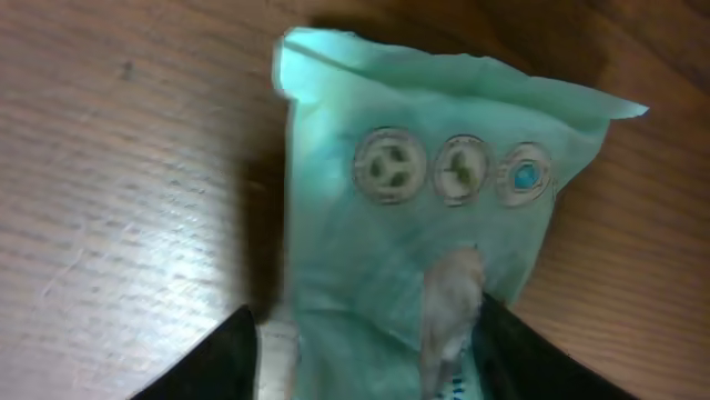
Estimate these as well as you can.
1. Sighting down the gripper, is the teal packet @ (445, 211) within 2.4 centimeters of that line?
no
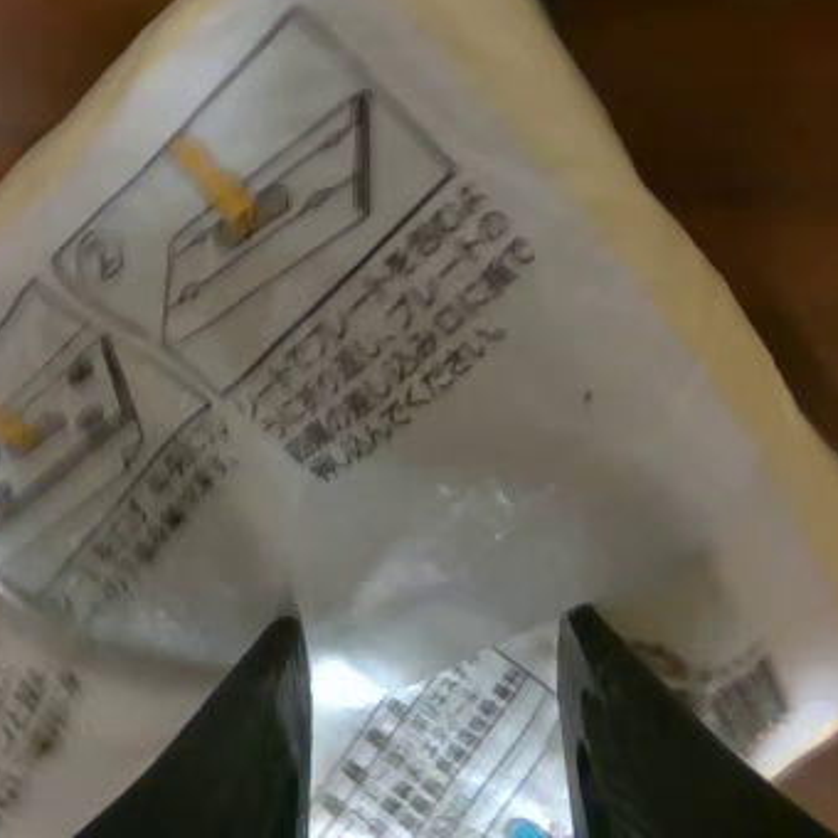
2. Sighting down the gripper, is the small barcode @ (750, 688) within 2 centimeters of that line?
no
